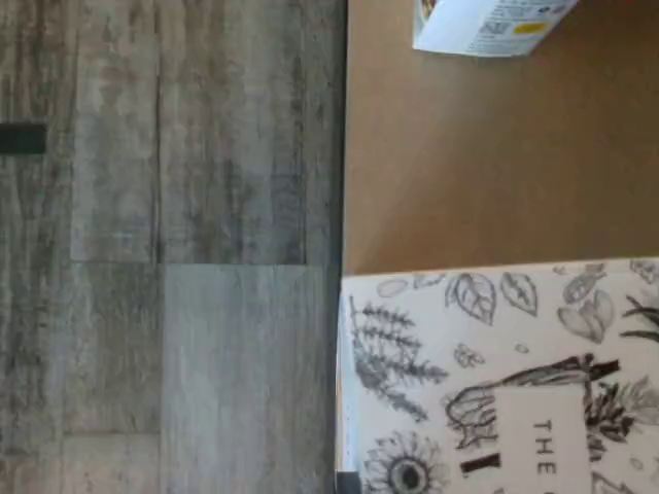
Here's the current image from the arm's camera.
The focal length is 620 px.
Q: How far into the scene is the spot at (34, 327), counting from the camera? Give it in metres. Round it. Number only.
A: 0.36
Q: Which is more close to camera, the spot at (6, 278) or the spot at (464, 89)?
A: spot at (464, 89)
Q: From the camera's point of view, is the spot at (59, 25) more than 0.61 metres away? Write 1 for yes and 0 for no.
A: 0
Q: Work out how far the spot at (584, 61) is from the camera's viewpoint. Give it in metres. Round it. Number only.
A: 0.31
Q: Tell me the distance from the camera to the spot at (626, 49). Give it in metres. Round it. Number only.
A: 0.31
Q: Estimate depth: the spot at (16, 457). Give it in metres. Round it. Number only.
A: 0.35
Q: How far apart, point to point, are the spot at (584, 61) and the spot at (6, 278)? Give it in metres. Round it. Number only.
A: 0.33
